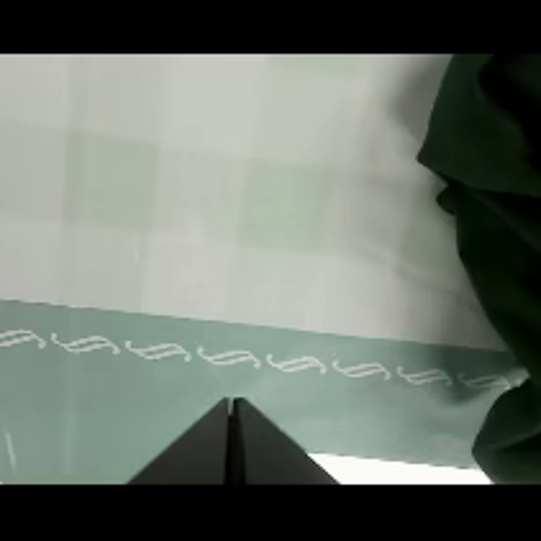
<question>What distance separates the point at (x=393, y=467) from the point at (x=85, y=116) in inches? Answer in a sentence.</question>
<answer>Taking depth into account, the point at (x=393, y=467) and the point at (x=85, y=116) are 10.3 in apart.</answer>
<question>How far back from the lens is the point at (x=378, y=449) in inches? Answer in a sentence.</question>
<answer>The point at (x=378, y=449) lies at roughly 13.8 in from the camera.</answer>
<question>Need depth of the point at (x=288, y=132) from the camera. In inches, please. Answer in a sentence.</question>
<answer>In camera coordinates, the point at (x=288, y=132) has a depth of 10.8 in.</answer>
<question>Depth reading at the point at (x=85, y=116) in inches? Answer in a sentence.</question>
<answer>The point at (x=85, y=116) lies at roughly 9.9 in from the camera.</answer>
